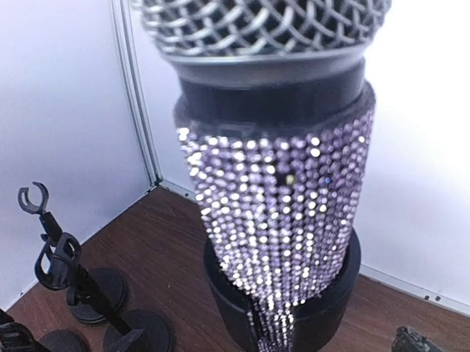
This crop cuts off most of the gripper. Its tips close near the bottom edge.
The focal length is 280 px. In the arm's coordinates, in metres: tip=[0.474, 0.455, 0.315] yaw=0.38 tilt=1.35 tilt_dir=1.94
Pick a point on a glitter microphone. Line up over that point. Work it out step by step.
Glitter microphone: at (275, 109)
Going straight down, the gripper lands at: (271, 349)
Offset right in the image: about 0.000 m
Offset up in the image: about 0.001 m
Image right, in the arm's axes = (cos(yaw), sin(yaw)) = (cos(0.38), sin(0.38)) = (0.929, 0.371)
Image up, in the arm's axes = (-sin(yaw), cos(yaw)) = (-0.371, 0.929)
Move = offset right * image right + offset up * image up = 0.000 * (0.929, 0.371) + 0.001 * (-0.371, 0.929) = (0.000, 0.001) m
New position = tip + move = (0.474, 0.455) + (0.000, 0.001) = (0.474, 0.456) m
Length of the move = sqrt(0.000^2 + 0.001^2) = 0.001 m
Already lined up (within 0.02 m)? 0.001 < 0.02, so yes
